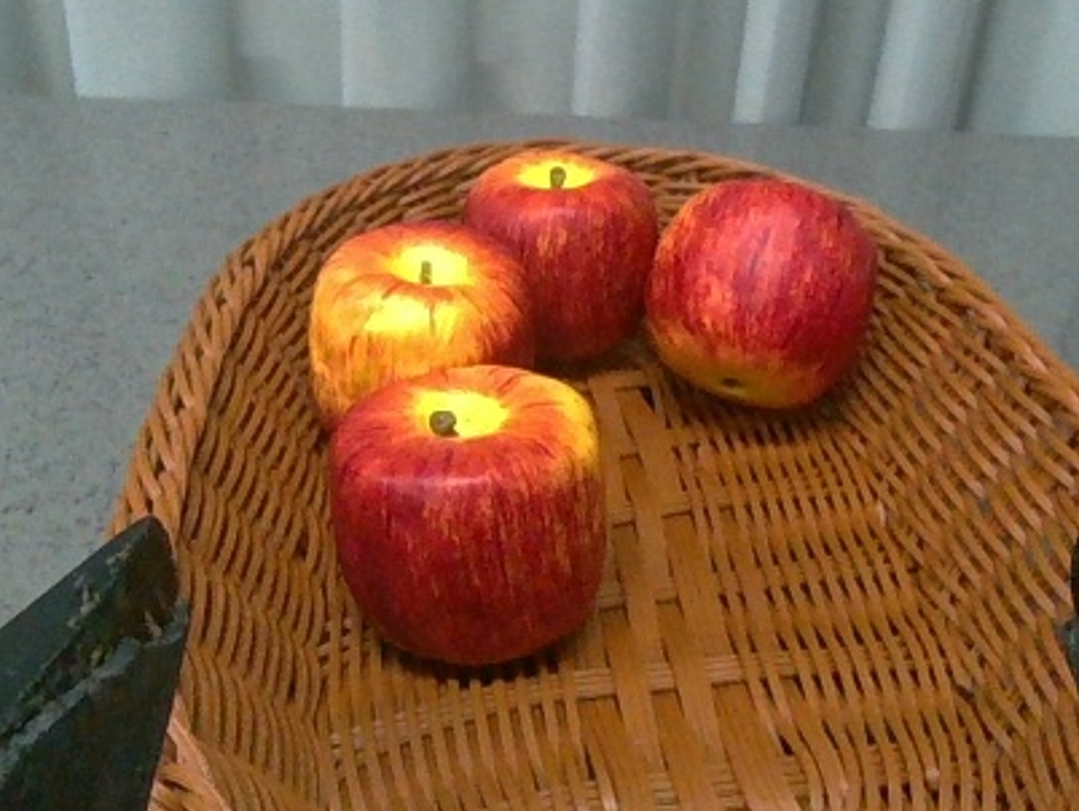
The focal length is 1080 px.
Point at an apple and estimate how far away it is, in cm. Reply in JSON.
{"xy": [465, 468], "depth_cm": 23.6}
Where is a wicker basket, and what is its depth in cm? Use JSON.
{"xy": [811, 723], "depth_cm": 25.2}
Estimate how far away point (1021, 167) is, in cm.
60.2
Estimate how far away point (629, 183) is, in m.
0.363
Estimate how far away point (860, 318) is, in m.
0.326
